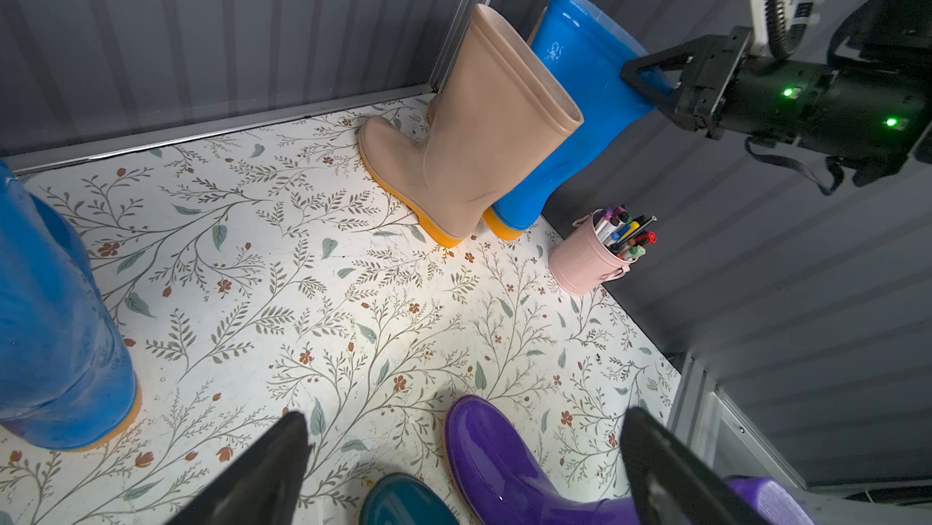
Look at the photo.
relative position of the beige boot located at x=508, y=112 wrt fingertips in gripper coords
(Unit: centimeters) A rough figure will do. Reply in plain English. 5 cm to the right, 3 cm up and 31 cm forward, gripper frame.
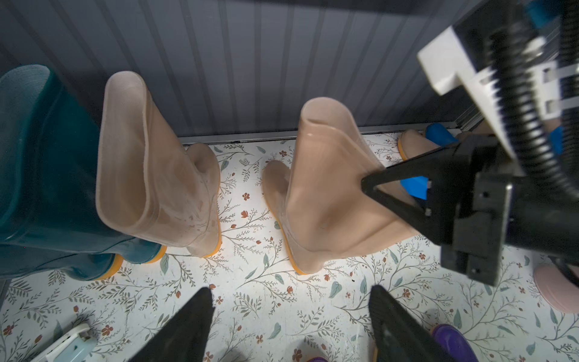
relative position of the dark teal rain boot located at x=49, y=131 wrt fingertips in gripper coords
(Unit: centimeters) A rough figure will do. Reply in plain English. 22 cm to the left, 4 cm up and 13 cm forward, gripper frame.
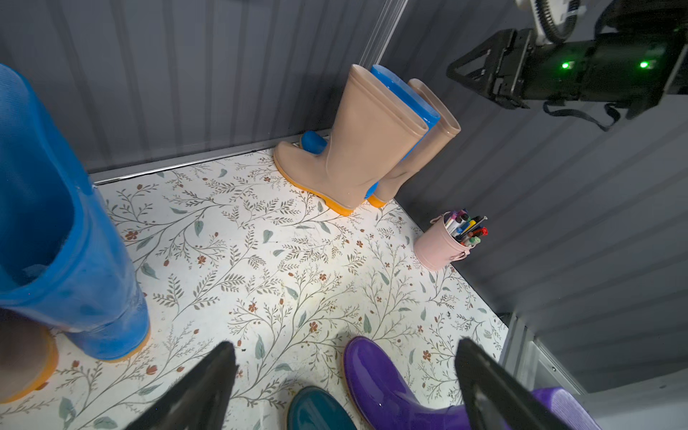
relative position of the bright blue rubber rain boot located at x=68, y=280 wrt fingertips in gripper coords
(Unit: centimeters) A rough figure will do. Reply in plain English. 15 cm to the left, 0 cm up and 4 cm forward, gripper frame.
